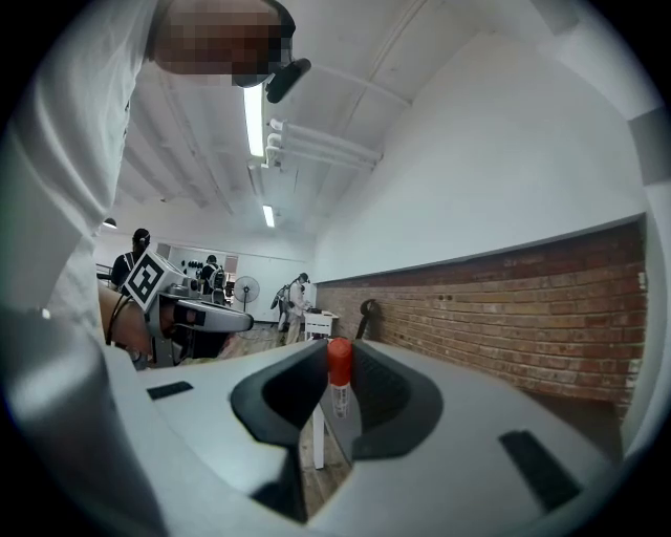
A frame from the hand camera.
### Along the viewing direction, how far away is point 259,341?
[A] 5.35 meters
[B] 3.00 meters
B

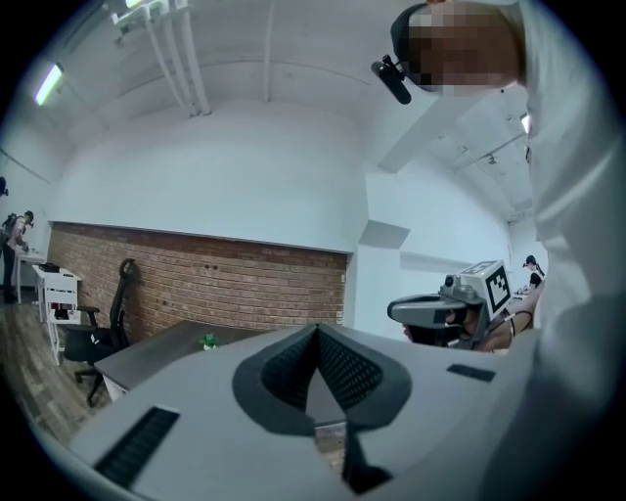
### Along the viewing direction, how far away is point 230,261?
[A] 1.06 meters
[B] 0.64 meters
A

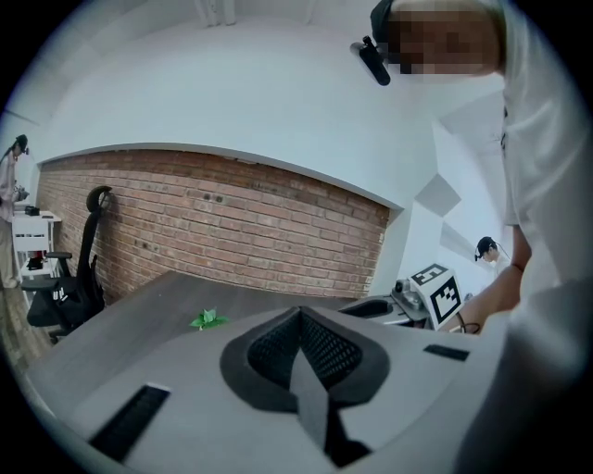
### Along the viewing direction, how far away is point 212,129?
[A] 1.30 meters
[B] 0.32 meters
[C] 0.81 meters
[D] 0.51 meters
D

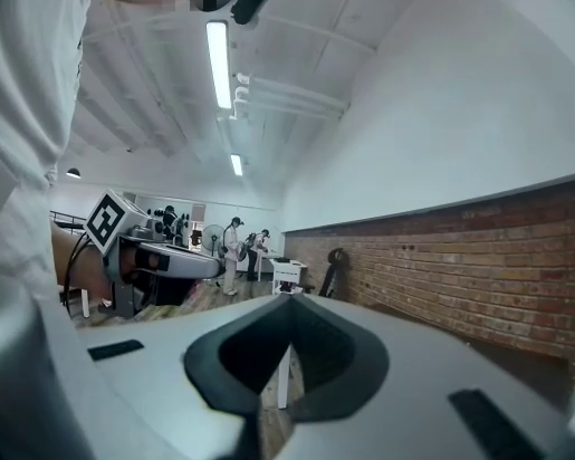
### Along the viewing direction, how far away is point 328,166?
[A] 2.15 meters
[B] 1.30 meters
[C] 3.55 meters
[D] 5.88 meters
A

